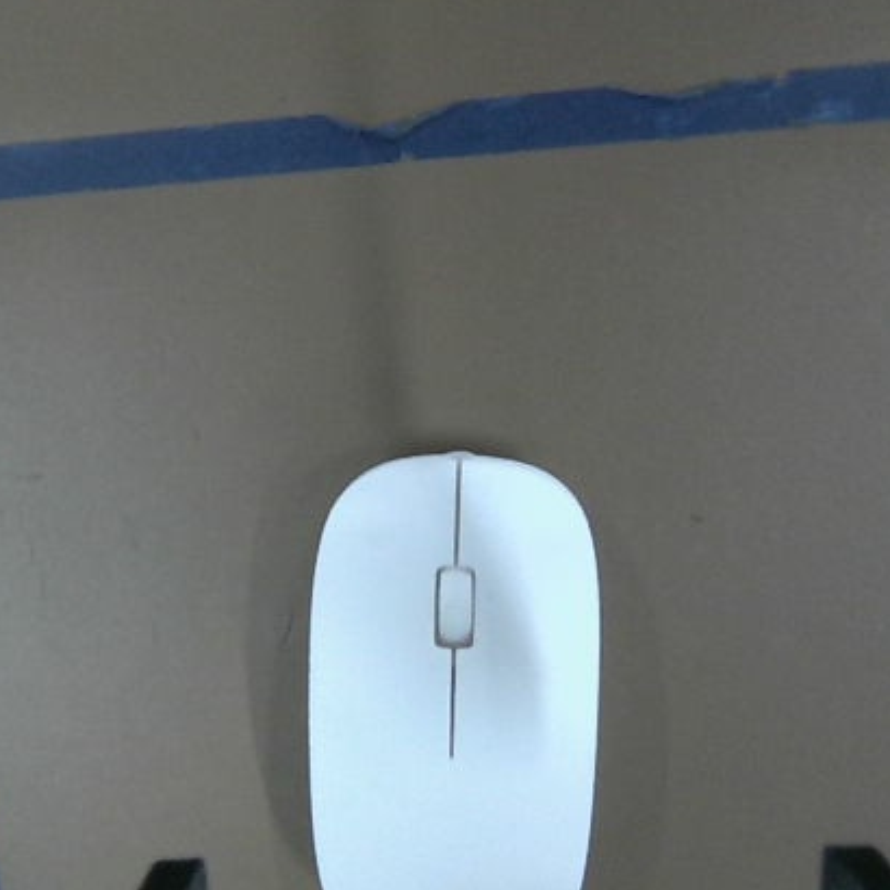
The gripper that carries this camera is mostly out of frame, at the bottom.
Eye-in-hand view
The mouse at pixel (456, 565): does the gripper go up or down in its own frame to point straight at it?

up

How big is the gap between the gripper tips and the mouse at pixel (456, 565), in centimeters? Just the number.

6.2

